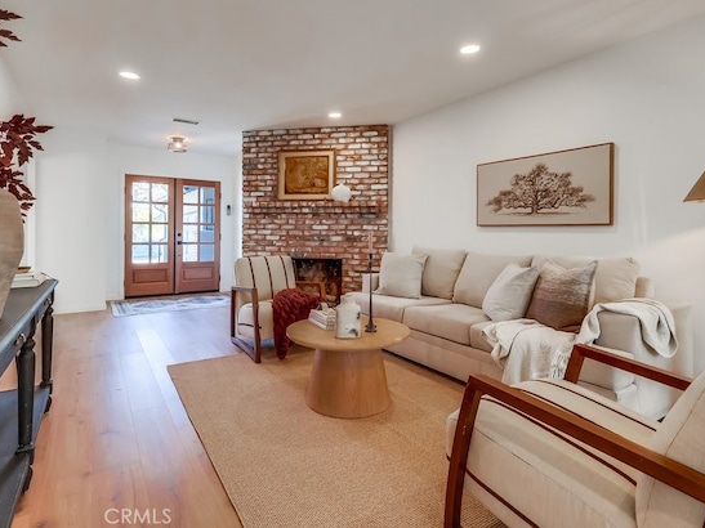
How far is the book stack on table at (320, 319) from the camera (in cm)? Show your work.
Endpoints: (308, 319), (335, 319)
Real size ~ 18.4 cm
Apparent size = 335 - 308 = 27 px
Focal length ~ 390 px
Distance from the camera = focal length * real size / apparent size = 390 * 18.4 / 27 = 265.8 cm
